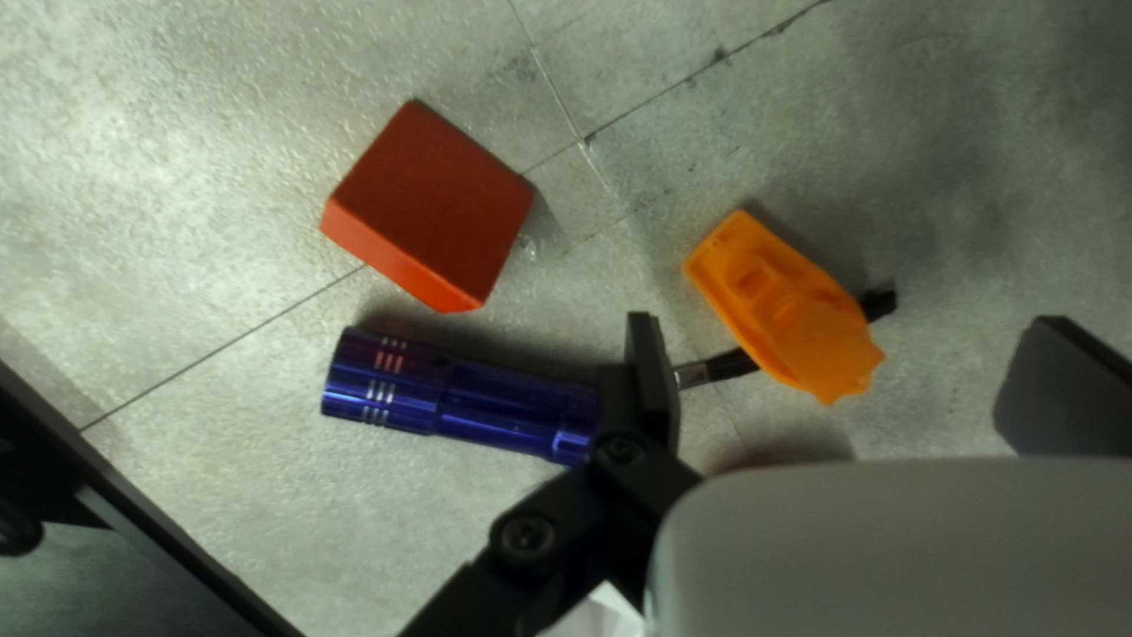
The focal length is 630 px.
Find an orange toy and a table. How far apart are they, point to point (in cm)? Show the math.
Orange toy: at (784, 309), depth ≈ 15.6 cm
Table: at (177, 213), depth ≈ 16.3 cm
Difference across the image ≈ 15.6 cm
Depth difference = 16.3 - 15.6 = 0.7 cm
Distance = √(difference across the image² + depth difference²) = √(15.6² + 0.7²) = 15.6 cm
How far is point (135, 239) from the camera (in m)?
0.164
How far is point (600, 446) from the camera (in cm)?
10.7
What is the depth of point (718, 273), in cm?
16.8
